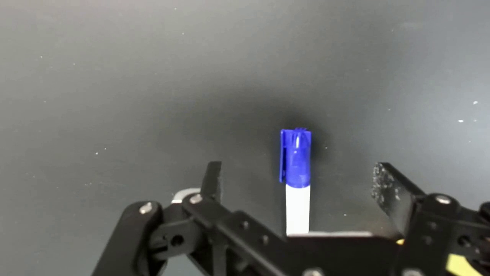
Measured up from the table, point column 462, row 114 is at 0 inches.
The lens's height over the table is 7 inches.
